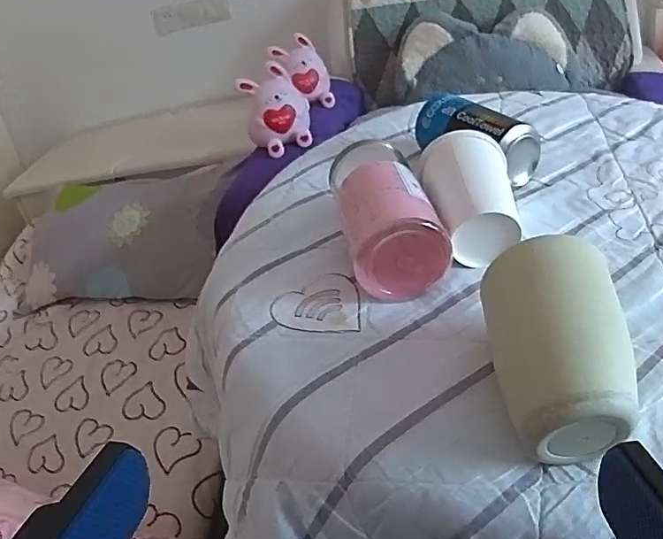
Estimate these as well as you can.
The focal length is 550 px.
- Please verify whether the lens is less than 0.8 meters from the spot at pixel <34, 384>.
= No.
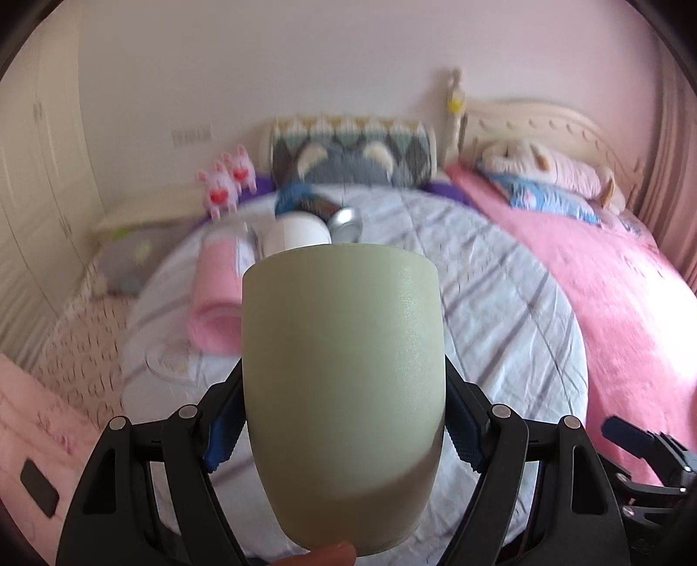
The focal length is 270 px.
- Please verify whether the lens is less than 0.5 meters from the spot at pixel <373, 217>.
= Yes.
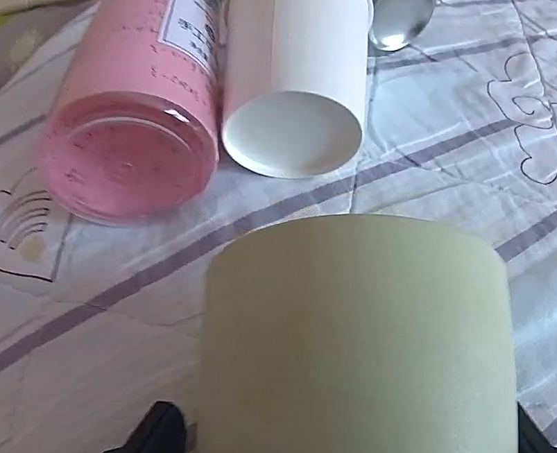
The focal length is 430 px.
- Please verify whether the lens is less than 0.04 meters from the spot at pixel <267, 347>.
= No.
